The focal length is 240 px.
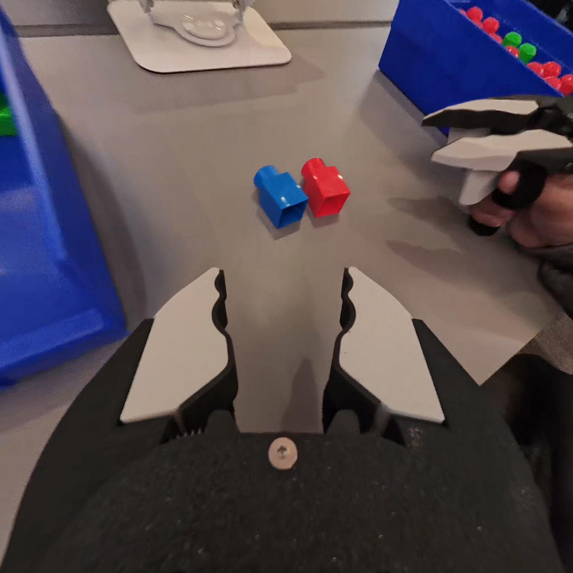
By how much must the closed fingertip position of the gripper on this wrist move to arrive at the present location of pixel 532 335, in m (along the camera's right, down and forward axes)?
(0.259, 0.061, 0.108)

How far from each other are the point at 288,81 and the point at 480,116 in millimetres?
264

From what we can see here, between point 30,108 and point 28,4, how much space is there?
372 mm

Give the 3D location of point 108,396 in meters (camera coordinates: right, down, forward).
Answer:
(-0.047, 0.029, 0.063)

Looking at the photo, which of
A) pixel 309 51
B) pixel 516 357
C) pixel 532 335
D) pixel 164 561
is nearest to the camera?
pixel 164 561

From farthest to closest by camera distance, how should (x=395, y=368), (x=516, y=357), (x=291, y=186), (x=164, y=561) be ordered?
1. (x=516, y=357)
2. (x=291, y=186)
3. (x=395, y=368)
4. (x=164, y=561)

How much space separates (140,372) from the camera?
69mm

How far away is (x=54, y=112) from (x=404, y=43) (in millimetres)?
468

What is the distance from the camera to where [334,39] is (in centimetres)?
42.9

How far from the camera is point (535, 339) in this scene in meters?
1.113

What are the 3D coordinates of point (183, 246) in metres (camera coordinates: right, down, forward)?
(-0.094, -0.037, 0.220)

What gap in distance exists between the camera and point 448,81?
0.336m

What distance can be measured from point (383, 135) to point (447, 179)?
10.7 cm

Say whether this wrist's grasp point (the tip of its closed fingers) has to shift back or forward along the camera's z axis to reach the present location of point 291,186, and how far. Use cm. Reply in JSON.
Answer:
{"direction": "forward", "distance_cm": 8.7}

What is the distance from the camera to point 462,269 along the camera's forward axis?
0.271m

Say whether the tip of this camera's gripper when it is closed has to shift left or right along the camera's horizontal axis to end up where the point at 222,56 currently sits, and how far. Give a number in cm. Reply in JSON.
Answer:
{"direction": "left", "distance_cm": 8.9}

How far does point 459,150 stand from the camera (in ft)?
0.649

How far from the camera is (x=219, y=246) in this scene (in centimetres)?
22.6

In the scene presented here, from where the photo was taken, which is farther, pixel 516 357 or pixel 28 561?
pixel 516 357

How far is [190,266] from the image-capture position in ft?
0.698

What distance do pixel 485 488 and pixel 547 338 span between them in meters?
1.633

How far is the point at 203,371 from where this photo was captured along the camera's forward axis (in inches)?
2.76

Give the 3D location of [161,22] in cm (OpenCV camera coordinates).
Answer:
(-17.4, -36.8, 33.5)

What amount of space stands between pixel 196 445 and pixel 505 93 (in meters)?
0.458

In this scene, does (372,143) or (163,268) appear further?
(372,143)

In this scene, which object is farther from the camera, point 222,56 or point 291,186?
point 222,56

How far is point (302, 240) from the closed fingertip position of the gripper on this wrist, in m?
0.112
